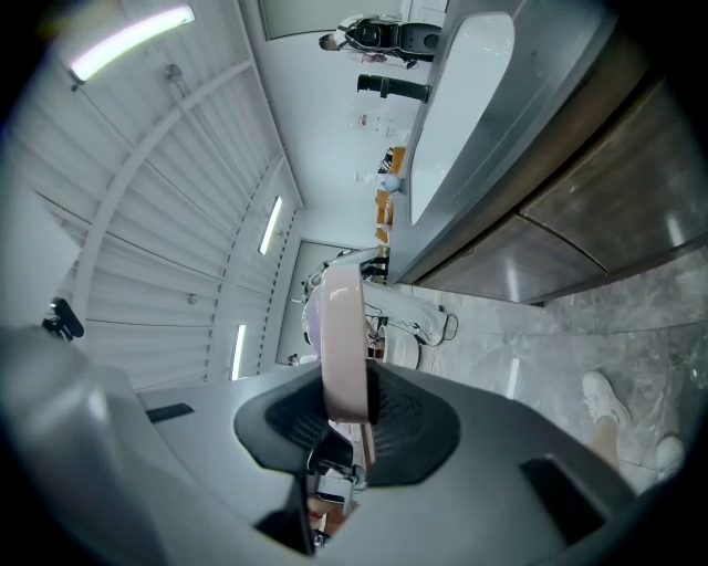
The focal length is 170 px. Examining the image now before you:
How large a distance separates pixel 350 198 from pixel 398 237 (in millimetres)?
4283

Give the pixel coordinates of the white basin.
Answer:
(465, 100)

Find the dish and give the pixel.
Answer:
(342, 332)

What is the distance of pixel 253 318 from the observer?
339.6cm

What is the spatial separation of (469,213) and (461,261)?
0.172 metres

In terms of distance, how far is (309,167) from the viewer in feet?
10.964

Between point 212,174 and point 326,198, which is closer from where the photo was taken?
point 212,174

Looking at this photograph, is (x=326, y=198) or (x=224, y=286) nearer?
(x=224, y=286)

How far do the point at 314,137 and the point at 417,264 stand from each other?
3625 mm

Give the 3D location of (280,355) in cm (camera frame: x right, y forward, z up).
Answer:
(-198.5, 406.7, -205.1)

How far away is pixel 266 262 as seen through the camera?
3635 millimetres

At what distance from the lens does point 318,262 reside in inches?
183.11

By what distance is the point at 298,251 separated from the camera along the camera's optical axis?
15.054ft

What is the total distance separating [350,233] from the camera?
468.2 centimetres

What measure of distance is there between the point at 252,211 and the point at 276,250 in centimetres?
156.6

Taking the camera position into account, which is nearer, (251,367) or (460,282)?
(460,282)

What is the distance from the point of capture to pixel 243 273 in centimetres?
285.8

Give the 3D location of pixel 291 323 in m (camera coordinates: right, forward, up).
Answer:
(-1.687, 4.272, -1.181)

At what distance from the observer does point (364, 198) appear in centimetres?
417.6
